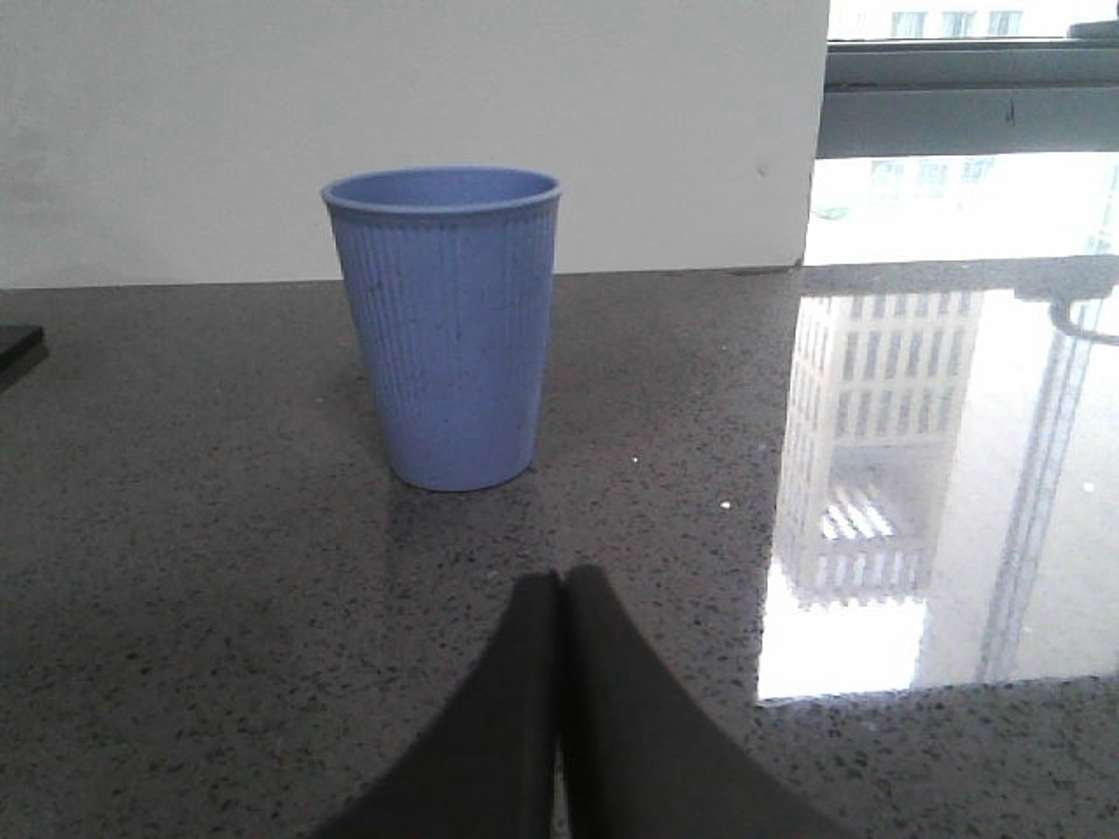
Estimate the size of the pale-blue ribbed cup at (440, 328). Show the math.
True span ≈ 12.3 cm
Opposite edges: (440, 168), (440, 490)
Span in the image = 490 - 168 = 322 px
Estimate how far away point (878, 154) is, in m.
0.87
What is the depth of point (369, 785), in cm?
19.5
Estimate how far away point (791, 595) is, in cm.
25.8
